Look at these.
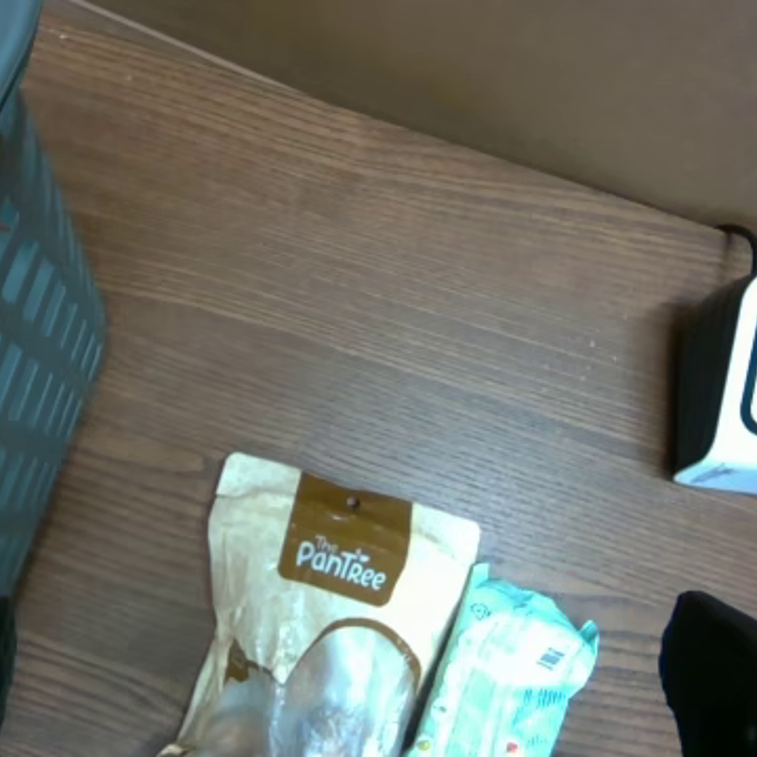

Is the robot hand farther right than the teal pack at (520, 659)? nope
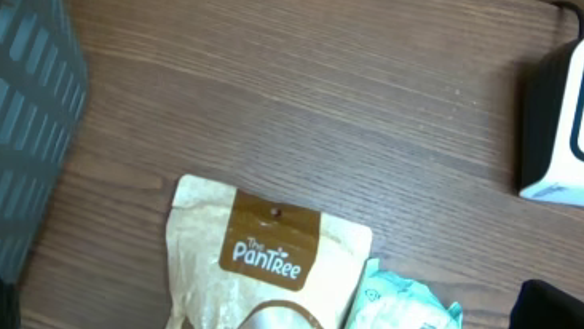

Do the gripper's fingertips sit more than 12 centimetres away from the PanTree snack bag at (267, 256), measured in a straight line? yep
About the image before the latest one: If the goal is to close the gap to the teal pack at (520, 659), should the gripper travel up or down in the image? down
